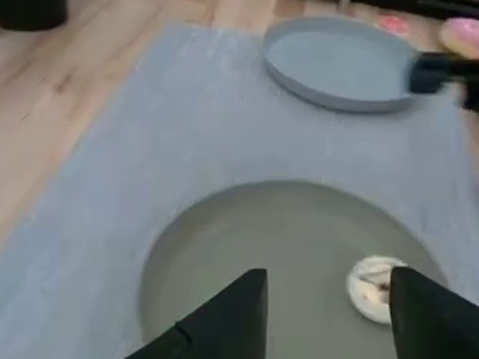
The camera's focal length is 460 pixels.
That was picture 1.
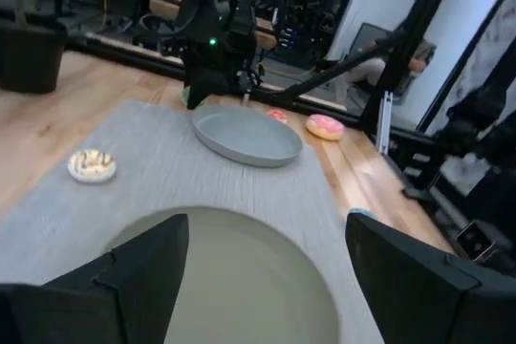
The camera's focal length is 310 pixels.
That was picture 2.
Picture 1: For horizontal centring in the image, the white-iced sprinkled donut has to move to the left.
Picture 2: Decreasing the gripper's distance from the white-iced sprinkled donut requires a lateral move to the left.
